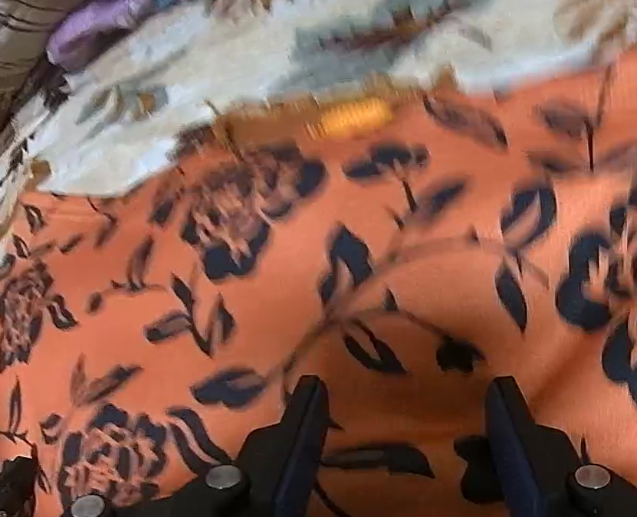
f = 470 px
depth check: pixel (425, 238) beyond pixel (339, 151)? Answer yes or no.
no
Between pixel (104, 44) and pixel (581, 327), which is further from where the shot was taken?
Of pixel (581, 327) and pixel (104, 44), the one farther from the camera is pixel (104, 44).
Depth estimate for pixel (407, 89), please. (Unit: centimeters)
Pixel (407, 89) appears at a camera distance of 21.7cm.
For my depth test, please say which of pixel (207, 211) and pixel (118, 74) is the farther object.
In terms of distance to the camera, between pixel (207, 211) and pixel (118, 74) the larger belongs to pixel (118, 74).
How far is it from pixel (339, 151) over to pixel (207, 211) (centimeters)?
Straight-line distance, pixel (339, 151) to pixel (207, 211): 6.5cm.
